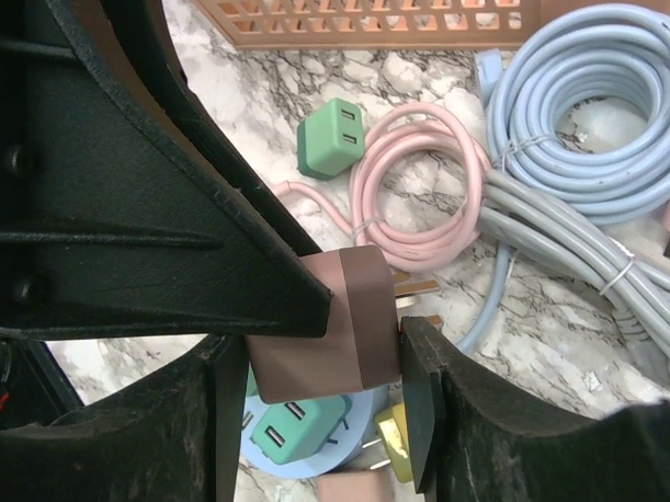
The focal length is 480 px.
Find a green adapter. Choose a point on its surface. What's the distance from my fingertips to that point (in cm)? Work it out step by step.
Where the fingertips would meet: at (328, 324), depth ≈ 14.9 cm
Green adapter: at (331, 138), depth ≈ 30.7 cm
Forward = object depth - fingertip depth = 30.7 - 14.9 = 15.8 cm
Right of the fingertips ≈ -0.5 cm
Down from the fingertips ≈ -10.0 cm
Straight-line distance = √(forward² + right² + down²) = √(15.8² + (-0.5)² + (-10.0)²) = 18.7 cm
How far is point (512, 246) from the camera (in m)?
0.275
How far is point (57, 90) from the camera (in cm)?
9.8
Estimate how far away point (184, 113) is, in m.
0.143
